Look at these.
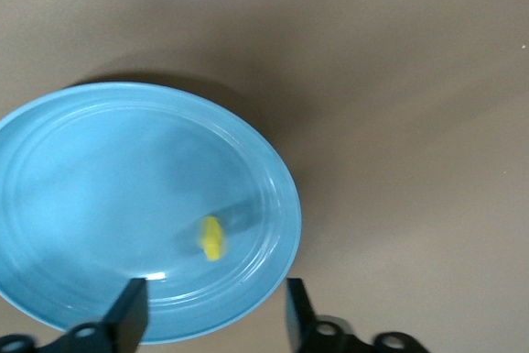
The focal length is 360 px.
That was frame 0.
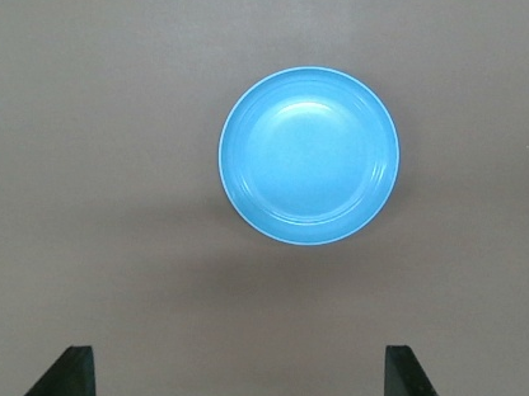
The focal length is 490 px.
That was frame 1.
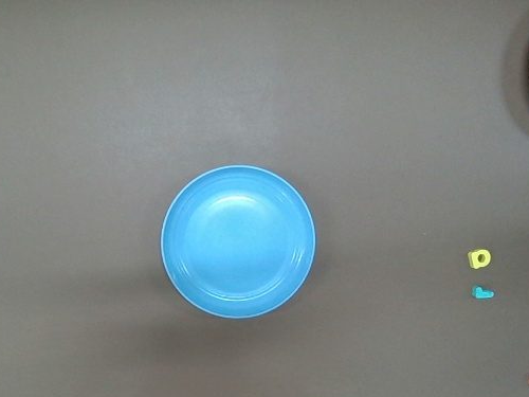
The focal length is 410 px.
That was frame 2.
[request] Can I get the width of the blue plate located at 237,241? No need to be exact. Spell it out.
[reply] twenty centimetres
